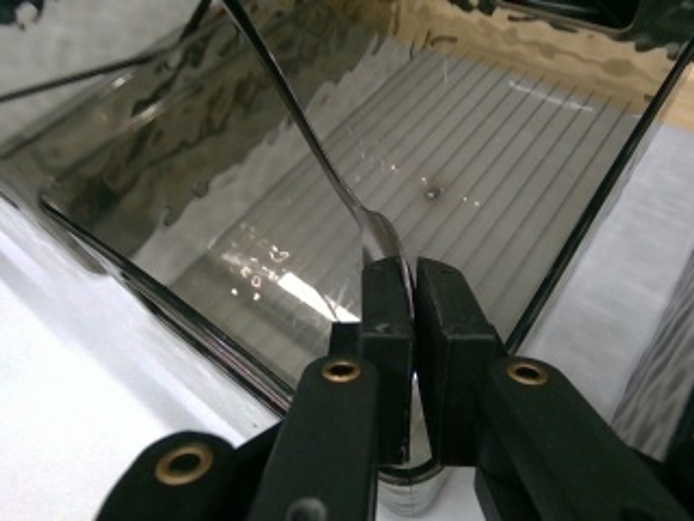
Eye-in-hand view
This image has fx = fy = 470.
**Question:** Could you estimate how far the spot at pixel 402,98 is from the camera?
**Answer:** It's about 0.284m away.

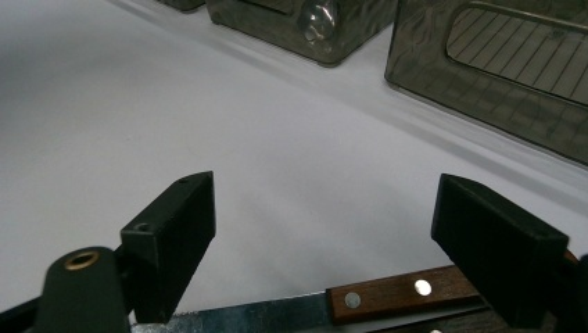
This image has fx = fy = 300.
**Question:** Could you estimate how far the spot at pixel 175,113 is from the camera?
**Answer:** It's about 0.210m away.

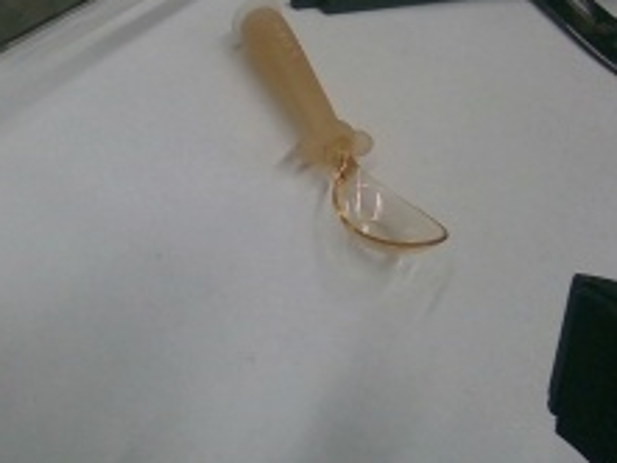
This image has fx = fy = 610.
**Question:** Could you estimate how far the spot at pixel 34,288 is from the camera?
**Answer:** It's about 0.151m away.

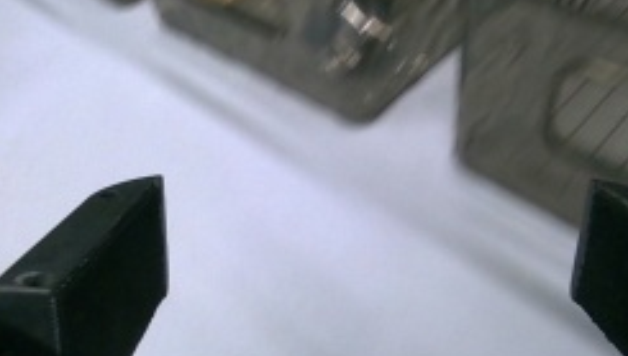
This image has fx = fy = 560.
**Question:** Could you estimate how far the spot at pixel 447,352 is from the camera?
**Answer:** It's about 0.160m away.

